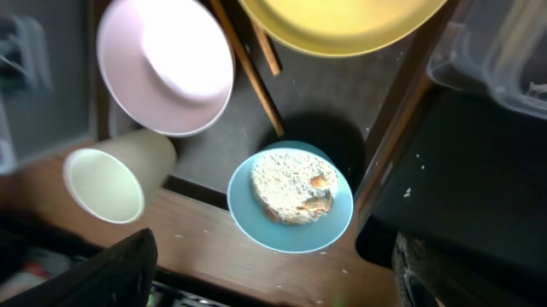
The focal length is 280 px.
As pictured, is the chopstick seen at 242,55 to the right or the left of the gripper fingers?
=> Left
Which is it in the photo: is the chopstick seen at 242,55 up or down from the light blue bowl seen at 295,239?
=> Up
Can you tell if your hand is to the left of the light blue bowl seen at 295,239? Write 1 for yes and 0 for no.
=> 1
Does 0.1 metres of forward motion undershoot the light blue bowl seen at 295,239, in terms of where the gripper's fingertips end up? Write 1 for yes and 0 for no.
=> 1
